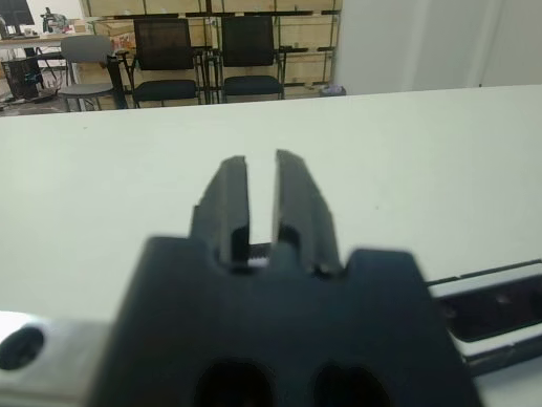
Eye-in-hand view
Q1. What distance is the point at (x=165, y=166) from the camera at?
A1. 38.6 cm.

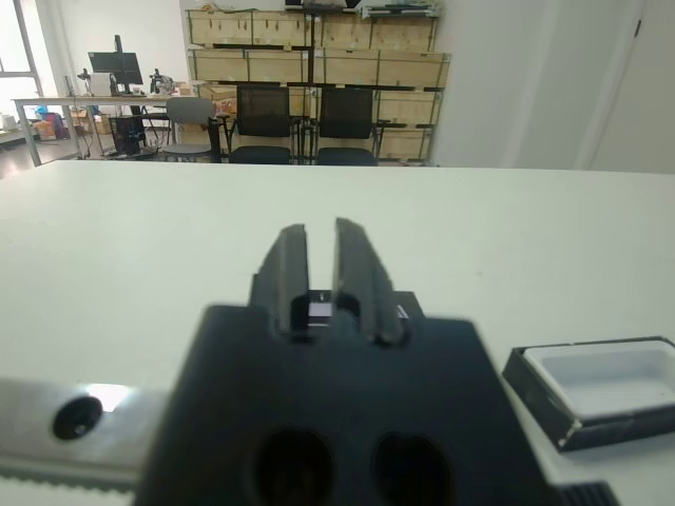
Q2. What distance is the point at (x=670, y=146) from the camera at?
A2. 178.2 cm.

